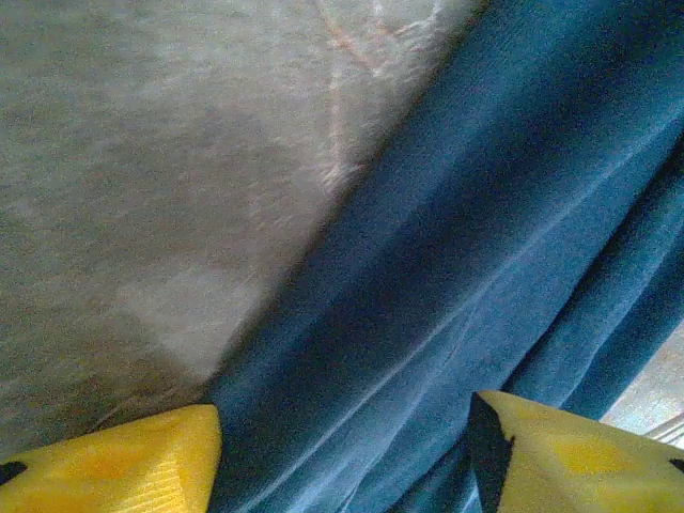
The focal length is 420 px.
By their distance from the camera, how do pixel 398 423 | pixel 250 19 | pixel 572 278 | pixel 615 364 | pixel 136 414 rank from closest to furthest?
pixel 250 19
pixel 136 414
pixel 398 423
pixel 572 278
pixel 615 364

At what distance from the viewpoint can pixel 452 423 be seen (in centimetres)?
15.1

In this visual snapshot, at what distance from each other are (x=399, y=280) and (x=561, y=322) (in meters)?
0.094

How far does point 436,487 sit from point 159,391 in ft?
0.414

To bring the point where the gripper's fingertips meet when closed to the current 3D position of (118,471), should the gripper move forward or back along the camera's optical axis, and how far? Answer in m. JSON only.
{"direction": "back", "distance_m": 0.024}

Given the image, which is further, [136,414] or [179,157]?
[136,414]

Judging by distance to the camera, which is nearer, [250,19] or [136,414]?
[250,19]

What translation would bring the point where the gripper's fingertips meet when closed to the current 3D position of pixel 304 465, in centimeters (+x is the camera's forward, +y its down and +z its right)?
(1.5, 1.9, -1.0)

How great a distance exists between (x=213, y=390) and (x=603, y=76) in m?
0.112

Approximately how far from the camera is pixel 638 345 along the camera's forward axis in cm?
18.2

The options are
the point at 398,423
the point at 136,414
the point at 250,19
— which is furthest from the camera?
the point at 398,423

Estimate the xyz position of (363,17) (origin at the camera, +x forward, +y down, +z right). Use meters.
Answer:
(0.070, -0.040, 0.005)

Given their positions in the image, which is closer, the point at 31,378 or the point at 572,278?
the point at 31,378

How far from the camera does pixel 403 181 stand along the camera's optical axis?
0.287ft

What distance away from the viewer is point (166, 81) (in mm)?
60

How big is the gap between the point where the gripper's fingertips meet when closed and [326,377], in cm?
0.8

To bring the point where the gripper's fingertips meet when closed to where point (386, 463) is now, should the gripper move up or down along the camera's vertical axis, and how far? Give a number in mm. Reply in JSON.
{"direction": "down", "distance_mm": 34}

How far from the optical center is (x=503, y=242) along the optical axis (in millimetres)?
97

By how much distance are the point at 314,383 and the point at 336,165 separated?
49 millimetres

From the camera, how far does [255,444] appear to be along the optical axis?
0.097 m

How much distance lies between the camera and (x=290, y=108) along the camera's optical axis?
7.1 cm

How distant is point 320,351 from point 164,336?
34 millimetres

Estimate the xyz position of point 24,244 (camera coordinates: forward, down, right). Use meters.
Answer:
(0.061, -0.002, -0.046)

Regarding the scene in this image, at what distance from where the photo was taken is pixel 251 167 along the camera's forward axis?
0.239ft

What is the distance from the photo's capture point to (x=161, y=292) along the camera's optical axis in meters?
0.076

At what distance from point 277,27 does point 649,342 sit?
0.654 feet

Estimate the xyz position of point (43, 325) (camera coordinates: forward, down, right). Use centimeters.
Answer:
(6.8, 1.1, -4.8)
